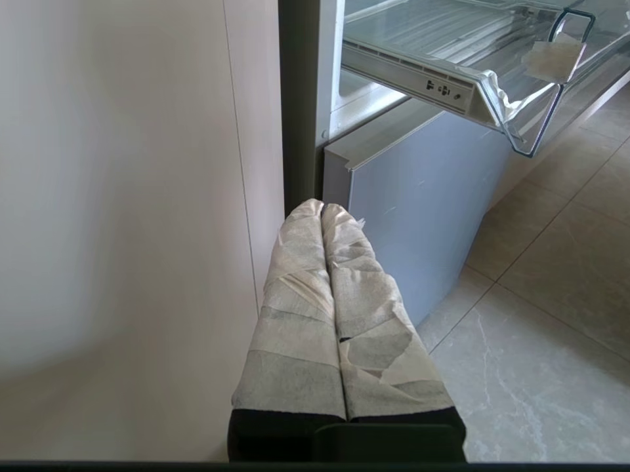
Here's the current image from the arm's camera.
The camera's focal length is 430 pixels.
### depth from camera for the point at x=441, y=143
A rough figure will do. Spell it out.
twenty-seven inches

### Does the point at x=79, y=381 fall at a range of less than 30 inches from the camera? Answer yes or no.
yes

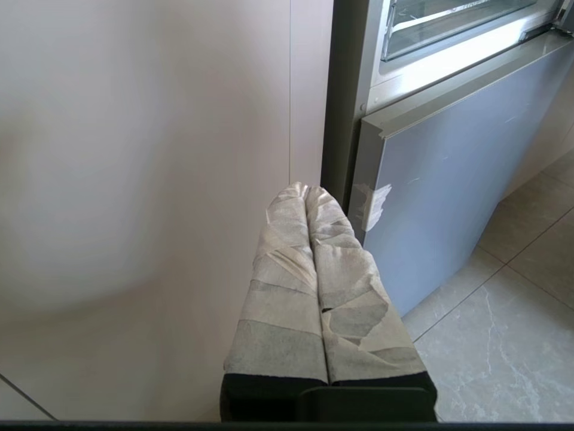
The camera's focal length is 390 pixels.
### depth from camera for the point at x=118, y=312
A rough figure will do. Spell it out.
twenty-two inches

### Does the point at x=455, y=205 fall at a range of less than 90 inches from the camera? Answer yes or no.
yes

